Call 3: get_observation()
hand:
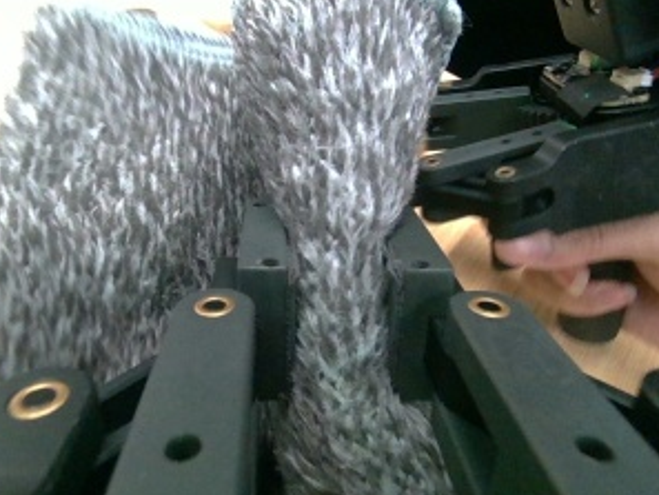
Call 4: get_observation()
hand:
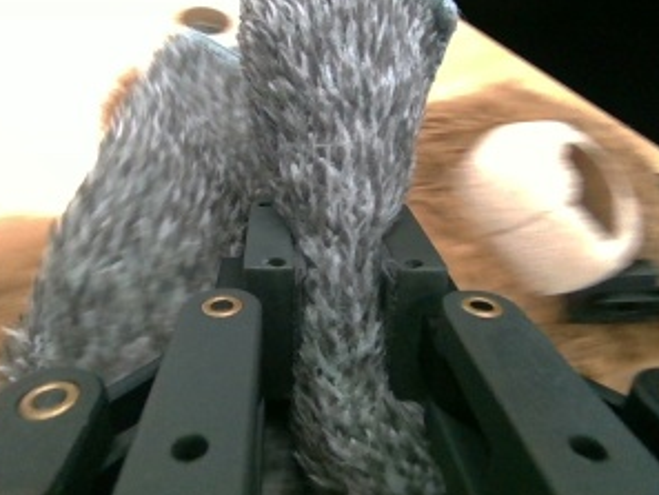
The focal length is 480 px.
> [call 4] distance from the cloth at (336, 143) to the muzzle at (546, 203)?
~5.2 inches
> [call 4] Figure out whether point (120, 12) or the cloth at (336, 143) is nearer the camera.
the cloth at (336, 143)
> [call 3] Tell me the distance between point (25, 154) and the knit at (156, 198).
~1.2 inches
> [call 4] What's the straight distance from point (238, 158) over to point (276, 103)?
~1.3 inches
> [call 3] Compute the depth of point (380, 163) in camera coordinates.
~3.6 inches
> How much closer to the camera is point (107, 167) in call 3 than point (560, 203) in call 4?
3.0 inches
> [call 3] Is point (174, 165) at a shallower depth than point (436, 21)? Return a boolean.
false
